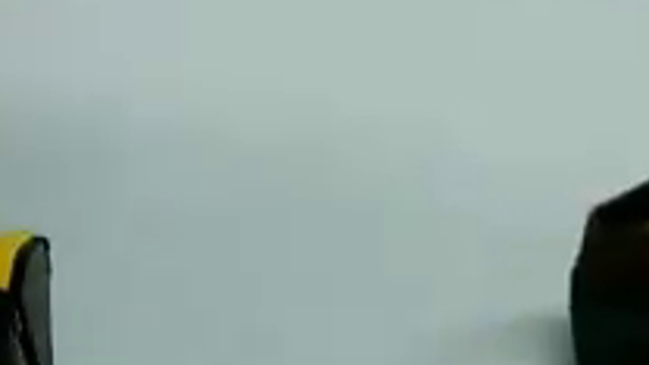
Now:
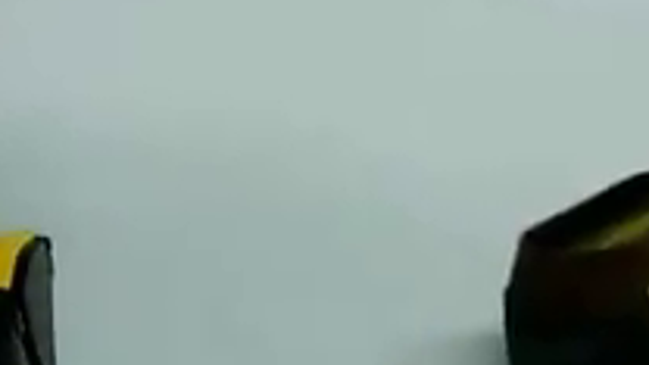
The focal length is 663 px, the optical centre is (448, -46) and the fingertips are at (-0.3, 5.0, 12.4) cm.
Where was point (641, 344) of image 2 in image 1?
out of view
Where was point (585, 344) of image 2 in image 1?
out of view
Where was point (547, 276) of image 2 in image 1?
[618, 253]
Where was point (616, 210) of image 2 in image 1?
out of view
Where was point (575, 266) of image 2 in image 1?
[647, 244]
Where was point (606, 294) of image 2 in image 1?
out of view
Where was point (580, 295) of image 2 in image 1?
out of view
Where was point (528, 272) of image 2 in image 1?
[597, 251]
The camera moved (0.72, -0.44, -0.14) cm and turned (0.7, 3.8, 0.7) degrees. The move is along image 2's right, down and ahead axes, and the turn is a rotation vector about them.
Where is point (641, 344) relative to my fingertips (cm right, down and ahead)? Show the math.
In image 1: out of view, so can't triangulate
Depth: about 17.6 cm
Right of the camera: about 6.1 cm
Down from the camera: about 12.3 cm
Offset = (right, down, depth) - fingertips = (6.1, 12.3, 17.6) - (-0.3, 5.0, 12.4) = (6.4, 7.3, 5.2) cm
Would closing now pinch that exact spot? no
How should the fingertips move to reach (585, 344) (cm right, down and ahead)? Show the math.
In image 1: out of view, so can't triangulate
Depth: about 18.3 cm
Right of the camera: about 4.4 cm
Down from the camera: about 12.5 cm
Offset = (right, down, depth) - fingertips = (4.4, 12.5, 18.3) - (-0.3, 5.0, 12.4) = (4.7, 7.5, 5.9) cm
Would closing now pinch that exact spot? no
